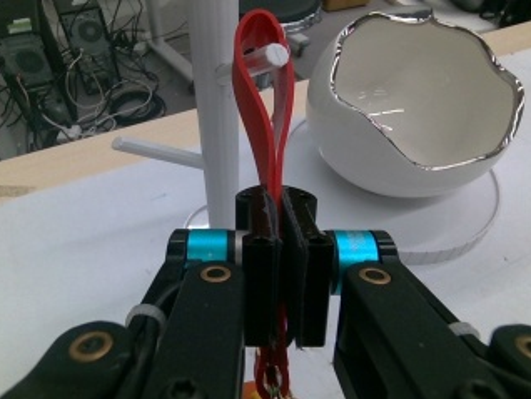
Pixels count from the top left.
How wide must the gripper open to fit around the white egg-shaped bowl (inches)? 5.0 inches
Roughly how far is the white stand near x=217, y=109 from the white egg-shaped bowl near x=419, y=109 in the actual scene (inches)? 7.9 inches
